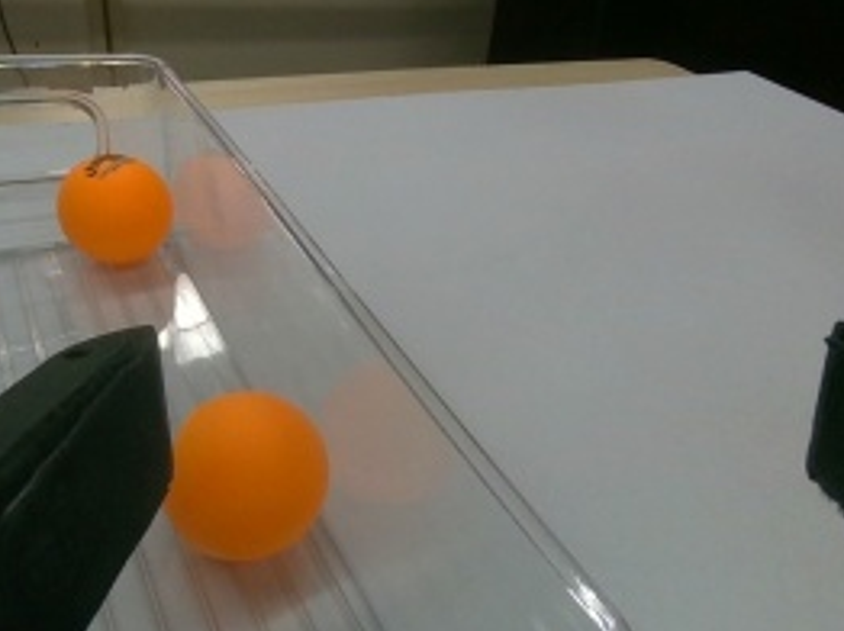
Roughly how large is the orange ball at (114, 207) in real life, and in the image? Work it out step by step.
True size ~ 3.8 cm
Edge pixels: (90, 256), (138, 161)
Apparent size = sqrt((138 - 90)**2 + (256 - 161)**2) = 106 px
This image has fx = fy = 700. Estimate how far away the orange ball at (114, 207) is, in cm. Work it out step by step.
Depth = focal length * true size / apparent size = 700 * 3.8 / 106 = 25.1 cm
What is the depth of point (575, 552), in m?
0.196
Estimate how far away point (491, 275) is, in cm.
30.7
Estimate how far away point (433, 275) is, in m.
0.300
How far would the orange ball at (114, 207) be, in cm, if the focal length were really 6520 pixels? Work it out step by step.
Depth = focal length * true size / apparent size = 6520 * 3.8 / 106 = 233.7 cm
